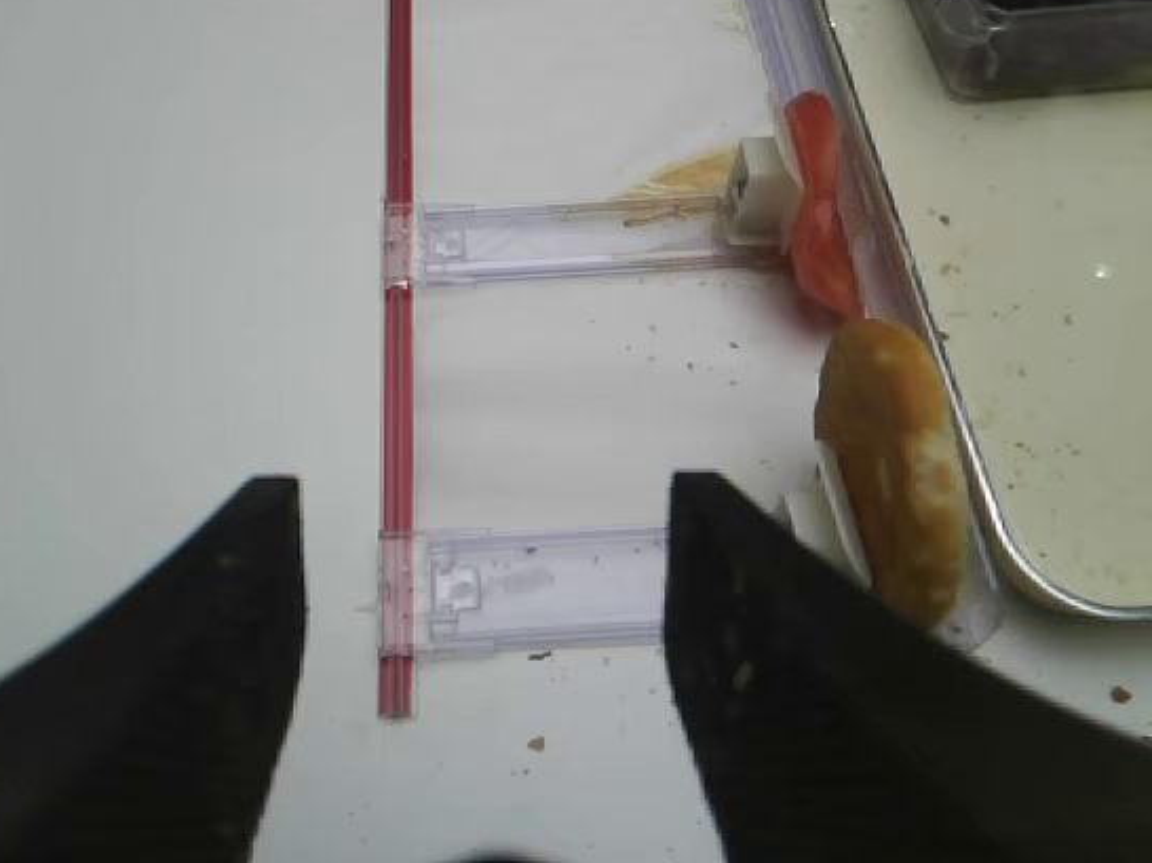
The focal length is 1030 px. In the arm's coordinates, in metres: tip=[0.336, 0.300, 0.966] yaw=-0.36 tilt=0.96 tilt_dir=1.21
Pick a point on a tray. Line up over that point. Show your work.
Tray: at (1013, 207)
Going straight down, the gripper lands at: (480, 815)
Error right in the image: about 0.211 m
Error up in the image: about 0.210 m
Image right, in the arm's axes = (cos(yaw), sin(yaw)) = (cos(-0.36), sin(-0.36)) = (0.936, -0.352)
Image up, in the arm's axes = (-sin(yaw), cos(yaw)) = (0.352, 0.936)
Move = error right * image right + error up * image up = 0.211 * (0.936, -0.352) + 0.210 * (0.352, 0.936) = (0.271, 0.122) m
New position = tip + move = (0.336, 0.300) + (0.271, 0.122) = (0.607, 0.422) m
Distance to move = sqrt(0.271^2 + 0.122^2) = 0.297 m
Lined up before the move (within 0.02 m)? 0.297 >= 0.02, so no
